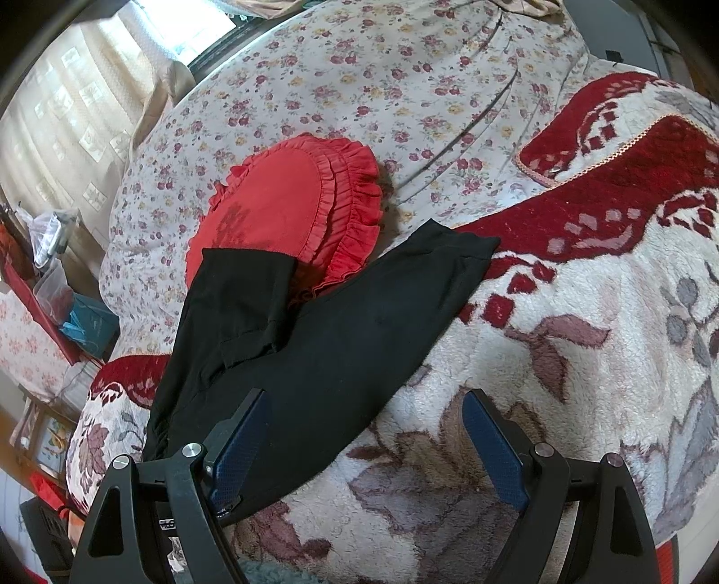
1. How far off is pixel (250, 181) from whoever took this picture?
Roughly 40.1 cm.
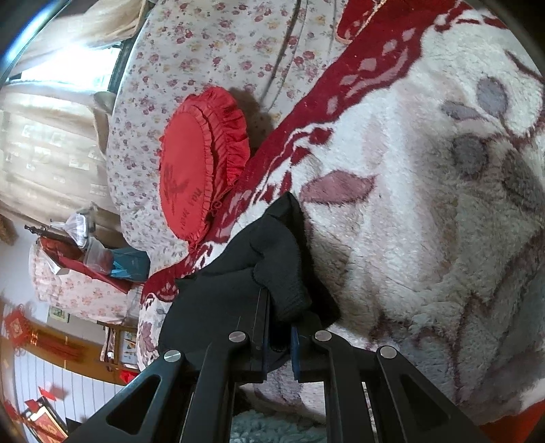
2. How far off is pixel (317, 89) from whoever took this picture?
Roughly 19.0 cm.
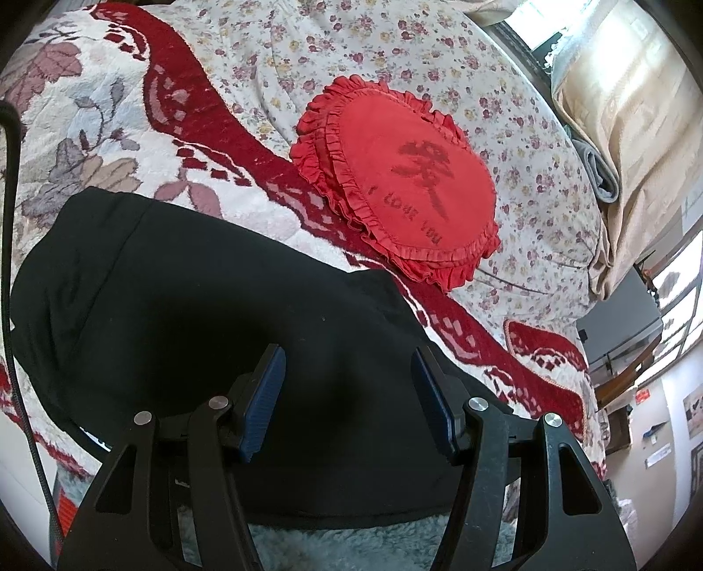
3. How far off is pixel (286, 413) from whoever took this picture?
Roughly 14.9 cm.
